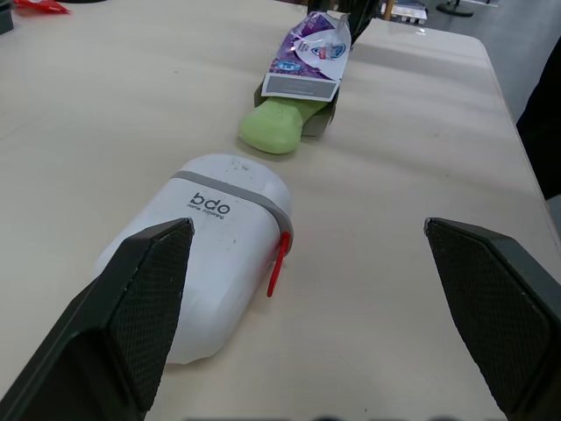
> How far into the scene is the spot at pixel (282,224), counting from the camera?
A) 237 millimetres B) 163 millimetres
B
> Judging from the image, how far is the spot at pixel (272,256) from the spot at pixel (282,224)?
16 millimetres.
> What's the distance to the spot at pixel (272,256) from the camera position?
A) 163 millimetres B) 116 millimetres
A
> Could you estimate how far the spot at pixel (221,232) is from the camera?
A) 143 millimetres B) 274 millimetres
A
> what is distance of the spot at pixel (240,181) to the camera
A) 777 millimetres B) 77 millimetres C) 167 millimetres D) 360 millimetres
C
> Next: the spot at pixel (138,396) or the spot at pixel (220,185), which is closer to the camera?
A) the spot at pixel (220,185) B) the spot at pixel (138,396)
B
